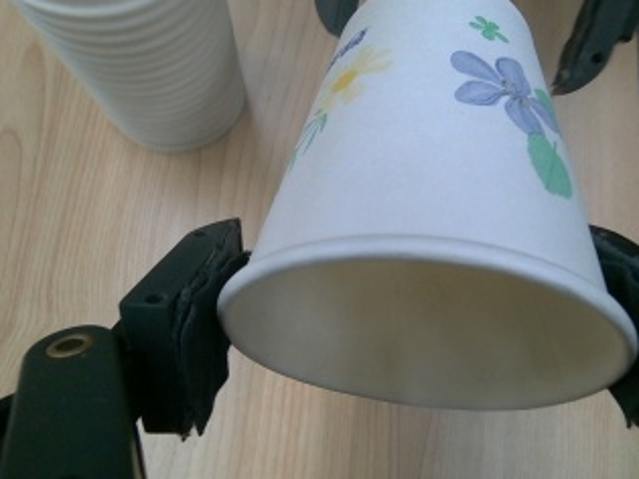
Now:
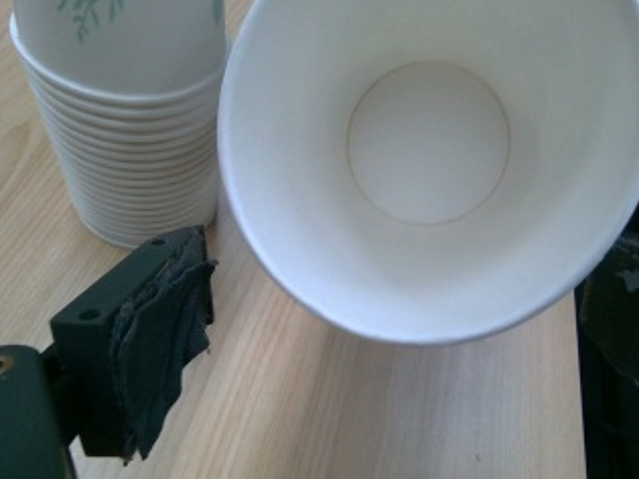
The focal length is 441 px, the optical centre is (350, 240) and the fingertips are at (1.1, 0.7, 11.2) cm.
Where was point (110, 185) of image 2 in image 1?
[137, 99]
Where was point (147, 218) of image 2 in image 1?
[182, 122]
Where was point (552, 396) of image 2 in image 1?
[614, 212]
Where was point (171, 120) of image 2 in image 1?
[172, 16]
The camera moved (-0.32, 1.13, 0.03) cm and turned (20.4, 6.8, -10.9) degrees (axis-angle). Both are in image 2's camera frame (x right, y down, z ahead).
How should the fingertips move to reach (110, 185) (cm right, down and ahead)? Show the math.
In image 1: (137, 99)
Lens distortion: small
With the camera's turn undone = (137, 99) rotated by (-20.4, -6.8, 10.9) degrees = (101, 214)
Disparity in y = 214 - 185 = 29 px
Pixels from centre = 214 - 240 = -26 px
Depth = (focal length · move down - pixels from centre · move ahead) / disparity = (441 · 1.13 - (-26) · 0.03) / 29 = (498.33 - (-0.78)) / 29 = 499.11 / 29 = 17.2 cm
Right of the camera = (x - centre x) · depth / focal length = (110 - 350) · 17.2 / 441 = -9.4 cm
Down from the camera = (y - centre y) · depth / focal length = (185 - 240) · 17.2 / 441 = -2.1 cm
From the fingertips = (right, down, depth) - fingertips = (-9.4, -2.1, 17.2) - (1.1, 0.7, 11.2) = (-10.5, -2.8, 6.0) cm
Between the fingers? no
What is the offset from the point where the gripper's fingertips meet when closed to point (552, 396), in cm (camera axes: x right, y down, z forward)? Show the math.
In image 1: (614, 212)
Lens distortion: small, but there's too little parallax to triangulate reliably
Estimated depth ≈ 24.6 cm
Right of the camera ≈ 11.4 cm
Down from the camera ≈ 8.8 cm
From the fingertips = (right, down, depth) - fingertips = (11.4, 8.8, 24.6) - (1.1, 0.7, 11.2) = (10.3, 8.1, 13.4) cm
Between the fingers? no
